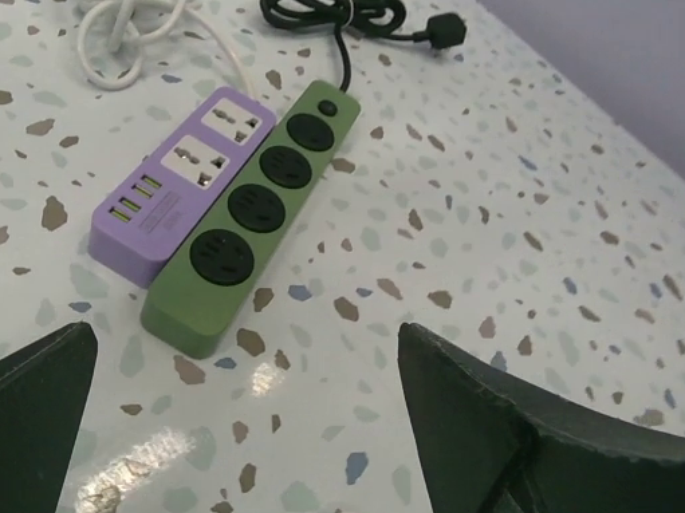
- Does the green power strip @ (252, 210) measure less than 100 millimeters from side to side?
= yes
- What depth would a depth sensor at the camera report for the green power strip @ (252, 210)? (in millimeters) Roughly is fine. Number only.
= 317
- Estimate the real-world distance between the purple power strip @ (185, 184) and the green power strip @ (252, 210). (in millimeters) Roughly is fine. Number only.
= 43
- Hey, how wide's the purple power strip @ (185, 184)? (in millimeters) Roughly is fine. Number only.
= 48
